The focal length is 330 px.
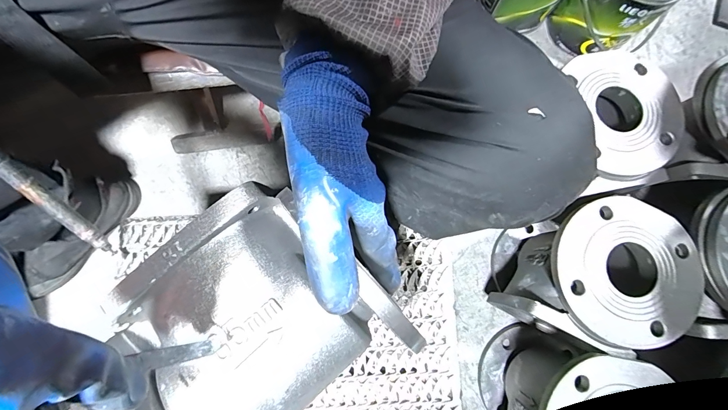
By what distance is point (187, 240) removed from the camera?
236 mm

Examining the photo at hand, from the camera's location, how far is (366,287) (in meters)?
0.208

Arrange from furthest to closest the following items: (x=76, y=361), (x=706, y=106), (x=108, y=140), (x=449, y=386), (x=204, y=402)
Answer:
(x=108, y=140) > (x=706, y=106) > (x=449, y=386) > (x=204, y=402) > (x=76, y=361)

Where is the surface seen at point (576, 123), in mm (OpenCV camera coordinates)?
(129, -50, 199)

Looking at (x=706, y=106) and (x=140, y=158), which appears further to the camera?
(x=140, y=158)

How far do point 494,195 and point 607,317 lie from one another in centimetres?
29.5

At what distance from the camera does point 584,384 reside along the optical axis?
374 mm

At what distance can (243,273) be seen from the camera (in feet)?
0.789

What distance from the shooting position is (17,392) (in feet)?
0.339

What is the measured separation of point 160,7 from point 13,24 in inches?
4.16

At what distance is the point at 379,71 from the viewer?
18.6 cm

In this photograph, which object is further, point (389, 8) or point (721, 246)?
point (721, 246)

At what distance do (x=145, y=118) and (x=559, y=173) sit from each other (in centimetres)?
70.4

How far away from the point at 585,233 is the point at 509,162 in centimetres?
27.1

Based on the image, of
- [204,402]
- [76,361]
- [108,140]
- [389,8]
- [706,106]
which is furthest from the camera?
[108,140]

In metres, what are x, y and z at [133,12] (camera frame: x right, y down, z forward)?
(-0.192, -0.160, 0.273)

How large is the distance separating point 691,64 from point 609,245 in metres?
0.540

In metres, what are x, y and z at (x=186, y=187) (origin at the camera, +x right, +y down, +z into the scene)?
(-0.328, -0.033, 0.605)

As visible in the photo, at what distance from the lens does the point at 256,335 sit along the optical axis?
0.229m

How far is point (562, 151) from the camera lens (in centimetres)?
20.2

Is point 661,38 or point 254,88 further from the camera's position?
point 661,38

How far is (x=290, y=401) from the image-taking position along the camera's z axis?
0.237 m

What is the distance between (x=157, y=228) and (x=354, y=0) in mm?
340
